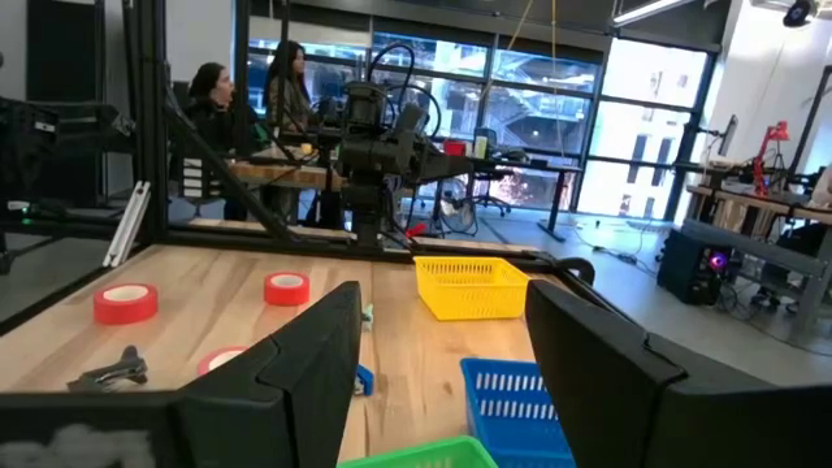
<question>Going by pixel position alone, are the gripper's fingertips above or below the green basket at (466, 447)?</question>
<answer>above</answer>
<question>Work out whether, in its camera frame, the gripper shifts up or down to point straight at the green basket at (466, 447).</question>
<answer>down</answer>
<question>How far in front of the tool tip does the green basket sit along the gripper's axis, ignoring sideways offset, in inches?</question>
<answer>4.3</answer>
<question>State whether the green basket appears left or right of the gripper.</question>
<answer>right</answer>
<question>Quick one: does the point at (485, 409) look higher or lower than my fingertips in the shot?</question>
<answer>lower</answer>
